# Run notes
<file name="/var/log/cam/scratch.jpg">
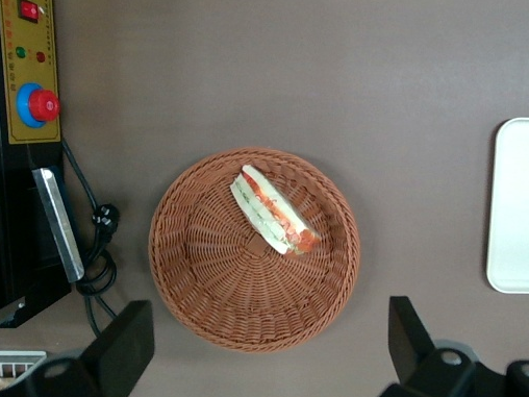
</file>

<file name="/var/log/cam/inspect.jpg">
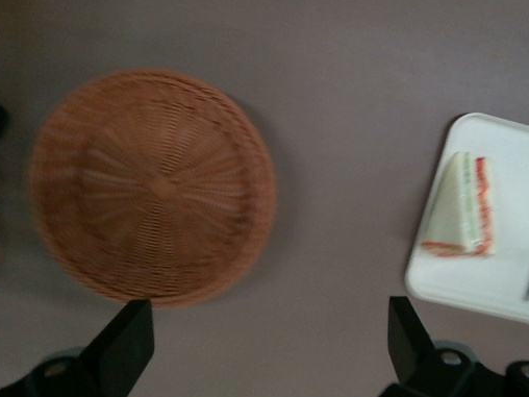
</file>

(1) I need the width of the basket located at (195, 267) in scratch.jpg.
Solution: I'd estimate 29.0 cm.
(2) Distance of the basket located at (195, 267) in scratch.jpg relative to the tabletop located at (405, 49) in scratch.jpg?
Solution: That's roughly 44.3 cm.
